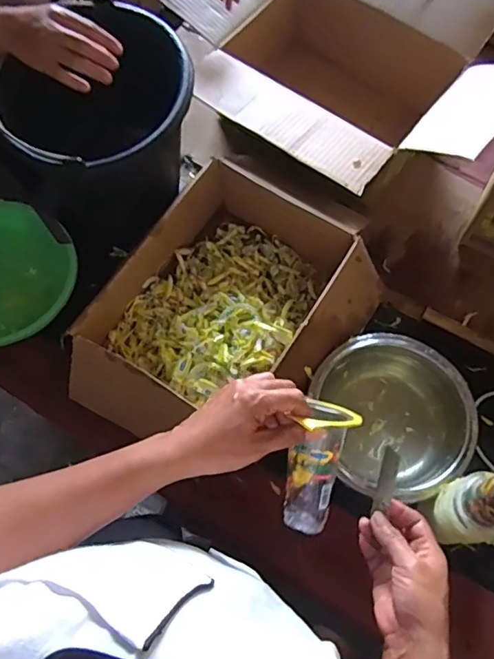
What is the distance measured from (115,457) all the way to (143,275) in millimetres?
395

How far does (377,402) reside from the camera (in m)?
0.74

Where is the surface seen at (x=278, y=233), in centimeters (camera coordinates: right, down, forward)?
(5.0, -15.0, 84.2)

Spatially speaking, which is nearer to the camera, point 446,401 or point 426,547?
point 426,547

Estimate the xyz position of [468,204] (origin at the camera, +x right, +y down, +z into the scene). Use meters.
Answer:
(0.370, -0.207, 0.893)

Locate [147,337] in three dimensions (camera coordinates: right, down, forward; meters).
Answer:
(-0.145, 0.013, 0.758)

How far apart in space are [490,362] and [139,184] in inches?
24.50

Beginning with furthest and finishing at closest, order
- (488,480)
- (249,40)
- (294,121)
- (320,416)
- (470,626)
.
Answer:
(249,40)
(294,121)
(470,626)
(488,480)
(320,416)

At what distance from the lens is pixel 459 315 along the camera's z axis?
83.2 cm

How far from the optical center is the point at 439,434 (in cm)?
71.4

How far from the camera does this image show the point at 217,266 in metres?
0.81

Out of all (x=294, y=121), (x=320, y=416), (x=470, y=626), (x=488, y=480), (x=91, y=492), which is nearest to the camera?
(x=91, y=492)

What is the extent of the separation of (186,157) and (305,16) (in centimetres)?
32.3

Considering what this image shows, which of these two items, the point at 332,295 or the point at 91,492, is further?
the point at 332,295

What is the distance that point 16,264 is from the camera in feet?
2.58

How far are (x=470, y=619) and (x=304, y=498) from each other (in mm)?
332

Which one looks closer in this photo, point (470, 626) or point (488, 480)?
point (488, 480)

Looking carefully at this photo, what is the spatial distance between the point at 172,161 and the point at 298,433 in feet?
1.78

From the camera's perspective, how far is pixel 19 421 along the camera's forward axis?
4.752 feet

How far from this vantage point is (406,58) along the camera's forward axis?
3.021ft

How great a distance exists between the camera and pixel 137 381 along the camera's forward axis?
0.68 m

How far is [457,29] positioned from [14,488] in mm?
927

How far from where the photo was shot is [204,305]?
770 millimetres
